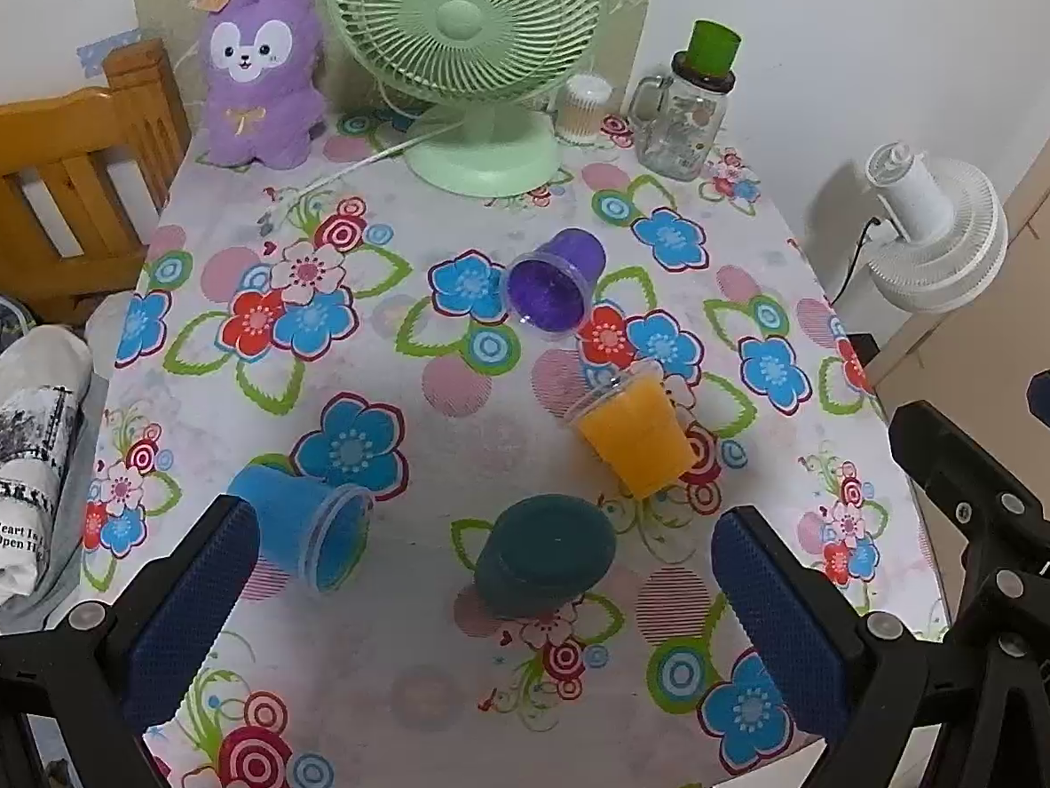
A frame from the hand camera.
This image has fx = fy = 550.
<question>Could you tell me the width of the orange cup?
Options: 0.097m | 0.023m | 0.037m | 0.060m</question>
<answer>0.060m</answer>
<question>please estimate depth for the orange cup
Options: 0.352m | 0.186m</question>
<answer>0.352m</answer>
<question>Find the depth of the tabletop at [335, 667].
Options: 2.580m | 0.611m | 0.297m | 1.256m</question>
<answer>0.297m</answer>
